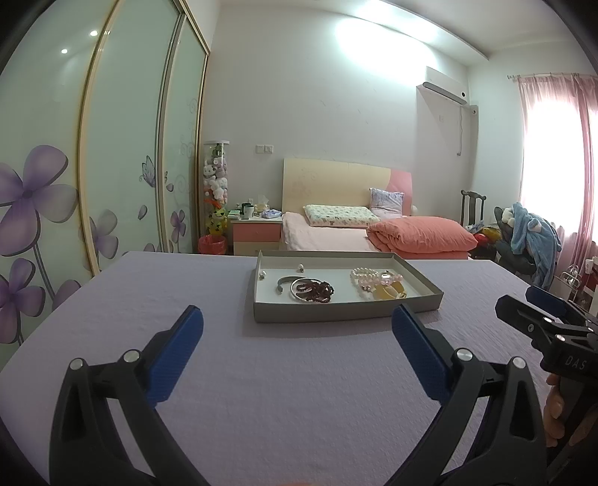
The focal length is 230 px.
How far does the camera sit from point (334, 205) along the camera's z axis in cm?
237.1

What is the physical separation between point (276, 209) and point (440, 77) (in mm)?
2768

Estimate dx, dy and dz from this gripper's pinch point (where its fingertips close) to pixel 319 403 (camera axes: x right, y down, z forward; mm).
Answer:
(22, 129, 63)

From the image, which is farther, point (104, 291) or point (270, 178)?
point (270, 178)

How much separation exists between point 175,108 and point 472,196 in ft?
10.499

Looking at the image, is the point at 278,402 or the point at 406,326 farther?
the point at 278,402

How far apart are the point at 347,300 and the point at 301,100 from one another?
2.304m

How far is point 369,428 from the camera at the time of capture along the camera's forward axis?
0.525ft

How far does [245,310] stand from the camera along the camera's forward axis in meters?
0.344

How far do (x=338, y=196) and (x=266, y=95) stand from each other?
4.305 ft

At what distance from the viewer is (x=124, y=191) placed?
0.937m

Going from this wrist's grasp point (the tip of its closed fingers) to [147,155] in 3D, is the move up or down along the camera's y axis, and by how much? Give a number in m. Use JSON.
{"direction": "up", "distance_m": 0.584}

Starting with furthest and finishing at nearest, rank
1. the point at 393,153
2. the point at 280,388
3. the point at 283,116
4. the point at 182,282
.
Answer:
the point at 393,153
the point at 283,116
the point at 182,282
the point at 280,388

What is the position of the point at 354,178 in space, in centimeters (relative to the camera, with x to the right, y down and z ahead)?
(60.0, -69.8, 231.7)

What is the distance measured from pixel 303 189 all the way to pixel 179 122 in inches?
53.79

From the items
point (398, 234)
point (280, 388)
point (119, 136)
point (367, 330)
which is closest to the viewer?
point (280, 388)

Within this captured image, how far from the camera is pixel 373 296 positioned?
40.3 cm

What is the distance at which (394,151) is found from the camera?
2344 millimetres

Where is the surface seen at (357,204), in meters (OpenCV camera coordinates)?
(0.637, -0.423, 2.395)

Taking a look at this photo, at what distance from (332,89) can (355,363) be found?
256.1 cm

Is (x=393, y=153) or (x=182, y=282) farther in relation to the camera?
(x=393, y=153)

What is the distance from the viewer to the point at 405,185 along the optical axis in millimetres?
2402

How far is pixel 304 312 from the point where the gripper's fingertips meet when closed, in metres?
0.197

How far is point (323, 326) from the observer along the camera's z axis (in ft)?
1.051

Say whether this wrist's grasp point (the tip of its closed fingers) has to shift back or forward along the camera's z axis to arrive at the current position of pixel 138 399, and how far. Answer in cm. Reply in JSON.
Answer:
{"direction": "back", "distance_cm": 8.7}

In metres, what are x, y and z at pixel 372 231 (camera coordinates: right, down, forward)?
(0.574, -0.099, 1.714)

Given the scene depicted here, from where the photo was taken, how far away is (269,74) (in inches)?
75.30
